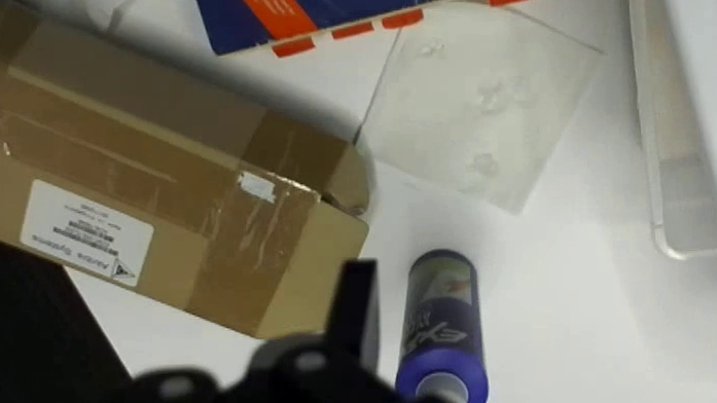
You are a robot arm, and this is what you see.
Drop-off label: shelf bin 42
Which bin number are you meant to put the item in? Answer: Bin 42
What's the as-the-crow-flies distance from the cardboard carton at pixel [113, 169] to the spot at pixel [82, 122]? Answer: Estimated: 0.03 meters.
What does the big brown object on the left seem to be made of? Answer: Cardboard
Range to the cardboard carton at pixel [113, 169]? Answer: 0.47 meters or so.
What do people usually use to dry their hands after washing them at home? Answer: A towel
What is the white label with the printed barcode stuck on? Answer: The white label is on the side of the brown box.
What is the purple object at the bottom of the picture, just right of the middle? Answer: A bottle or tube
